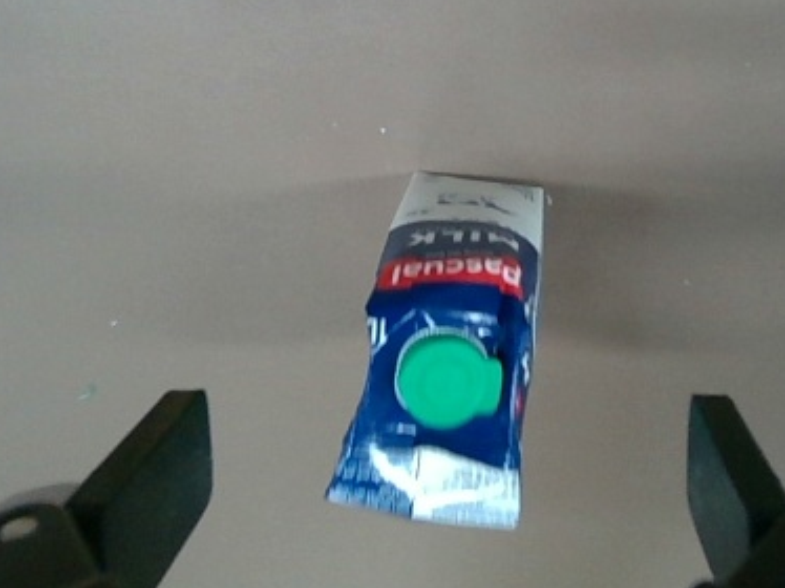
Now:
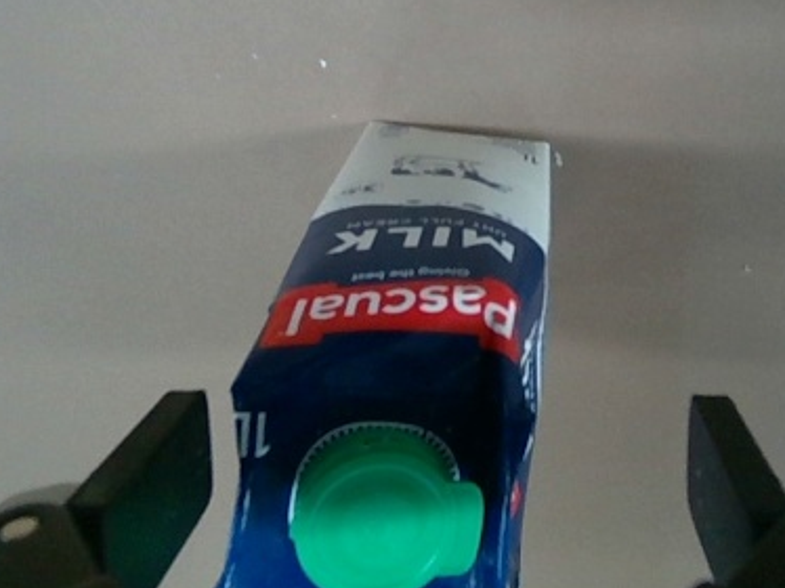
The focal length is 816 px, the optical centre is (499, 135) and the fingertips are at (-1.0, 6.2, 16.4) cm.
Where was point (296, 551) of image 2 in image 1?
[398, 398]
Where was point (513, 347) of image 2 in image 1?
[519, 293]
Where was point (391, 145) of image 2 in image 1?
[433, 186]
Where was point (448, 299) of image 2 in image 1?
[482, 265]
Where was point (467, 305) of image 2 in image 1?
[492, 268]
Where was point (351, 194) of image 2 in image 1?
[413, 214]
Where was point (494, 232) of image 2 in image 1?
[506, 235]
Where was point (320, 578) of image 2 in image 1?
[412, 410]
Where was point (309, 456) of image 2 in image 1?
[407, 345]
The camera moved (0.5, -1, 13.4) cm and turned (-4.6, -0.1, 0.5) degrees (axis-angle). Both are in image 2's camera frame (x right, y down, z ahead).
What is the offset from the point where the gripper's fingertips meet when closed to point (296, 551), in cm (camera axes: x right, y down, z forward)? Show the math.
Match in image 1: (398, 398)
Lens distortion: small
Without the rotation = (398, 398) rotated by (4.6, 0.1, -0.5) degrees = (404, 328)
Shift in y = 328 - 551 = -223 px
Pixels from centre = 328 - 135 = 193 px
Depth = (focal length * move down - pixels from centre * move ahead) / shift = (816 * (-1) - 193 * 13.4) / (-223) = (-816 - 2586.2) / (-223) = -3402.2 / (-223) = 15.3 cm
Right of the camera = (x - centre x) * depth / focal length = (296 - 499) * 15.3 / 816 = -3.8 cm
Down from the camera = (y - centre y) * depth / focal length = (551 - 135) * 15.3 / 816 = 7.8 cm
Offset = (right, down, depth) - fingertips = (-3.8, 7.8, 15.3) - (-1.0, 6.2, 16.4) = (-2.8, 1.6, -1.1) cm
Between the fingers? maybe
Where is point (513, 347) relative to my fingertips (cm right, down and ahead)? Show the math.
Match in image 1: (519, 293)
Lens distortion: small
Without the rotation = (519, 293) rotated by (4.6, 0.1, -0.5) degrees = (521, 226)
Shift in y = 226 - 347 = -121 px
Pixels from centre = 226 - 135 = 91 px
Depth = (focal length * move down - pixels from centre * move ahead) / shift = (816 * (-1) - 91 * 13.4) / (-121) = (-816 - 1219.4) / (-121) = -2035.4 / (-121) = 16.8 cm
Right of the camera = (x - centre x) * depth / focal length = (513 - 499) * 16.8 / 816 = 0.3 cm
Down from the camera = (y - centre y) * depth / focal length = (347 - 135) * 16.8 / 816 = 4.4 cm
Offset = (right, down, depth) - fingertips = (0.3, 4.4, 16.8) - (-1.0, 6.2, 16.4) = (1.3, -1.8, 0.4) cm
Between the fingers? maybe
